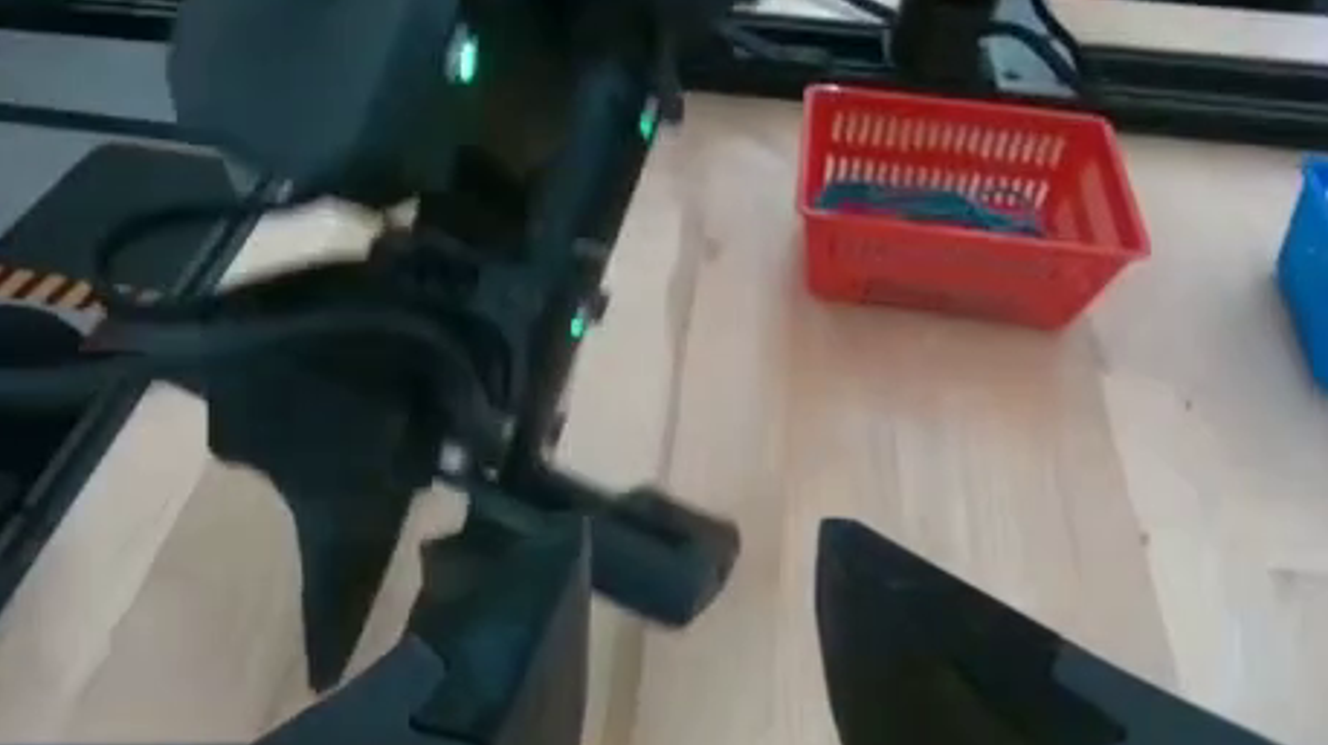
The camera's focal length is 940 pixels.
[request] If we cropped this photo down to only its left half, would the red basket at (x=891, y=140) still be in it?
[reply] no
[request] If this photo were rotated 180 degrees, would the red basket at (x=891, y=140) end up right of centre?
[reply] no
